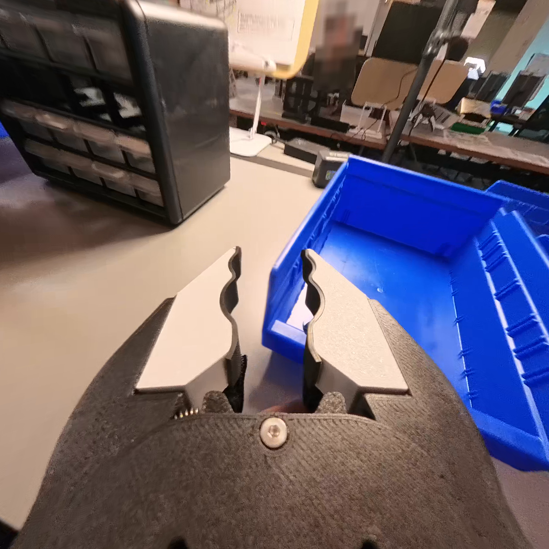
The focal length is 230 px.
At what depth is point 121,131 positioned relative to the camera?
269 millimetres

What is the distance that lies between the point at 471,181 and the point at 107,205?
382.2 cm

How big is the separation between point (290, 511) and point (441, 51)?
9.581ft

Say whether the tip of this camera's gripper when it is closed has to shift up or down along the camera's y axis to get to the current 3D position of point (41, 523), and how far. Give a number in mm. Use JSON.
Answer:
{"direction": "down", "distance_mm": 59}

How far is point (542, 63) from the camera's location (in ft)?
9.559

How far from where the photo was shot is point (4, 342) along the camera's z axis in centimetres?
19.8

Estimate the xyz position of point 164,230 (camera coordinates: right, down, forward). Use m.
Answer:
(-0.156, -0.062, 0.326)

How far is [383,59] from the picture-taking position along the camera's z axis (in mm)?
1296

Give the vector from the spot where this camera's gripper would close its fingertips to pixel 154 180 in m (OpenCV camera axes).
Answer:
(-0.153, -0.107, 0.145)

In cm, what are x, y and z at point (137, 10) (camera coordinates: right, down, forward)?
(-11.0, -21.2, 18.5)

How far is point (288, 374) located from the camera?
21.1cm

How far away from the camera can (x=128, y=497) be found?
41 mm

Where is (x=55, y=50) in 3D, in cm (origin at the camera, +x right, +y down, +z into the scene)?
(-22.2, -22.6, 23.3)

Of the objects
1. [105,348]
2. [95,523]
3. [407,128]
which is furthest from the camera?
[407,128]

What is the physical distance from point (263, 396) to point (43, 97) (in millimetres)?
437

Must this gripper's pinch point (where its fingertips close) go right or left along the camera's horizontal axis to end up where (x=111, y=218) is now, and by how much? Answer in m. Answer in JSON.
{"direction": "left", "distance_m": 0.231}

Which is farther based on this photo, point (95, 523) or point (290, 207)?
point (290, 207)

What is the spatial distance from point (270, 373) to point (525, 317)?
0.738 ft

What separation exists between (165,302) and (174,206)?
0.255m

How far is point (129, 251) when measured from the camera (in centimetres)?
29.0

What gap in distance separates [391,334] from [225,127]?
0.385 m

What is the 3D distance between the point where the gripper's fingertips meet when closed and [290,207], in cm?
28.4

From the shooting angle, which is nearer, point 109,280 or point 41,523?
point 41,523

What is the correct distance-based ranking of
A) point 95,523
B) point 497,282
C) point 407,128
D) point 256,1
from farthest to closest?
point 407,128
point 256,1
point 497,282
point 95,523

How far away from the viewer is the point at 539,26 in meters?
3.985

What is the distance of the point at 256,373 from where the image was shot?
0.208m

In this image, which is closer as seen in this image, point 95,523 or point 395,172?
point 95,523
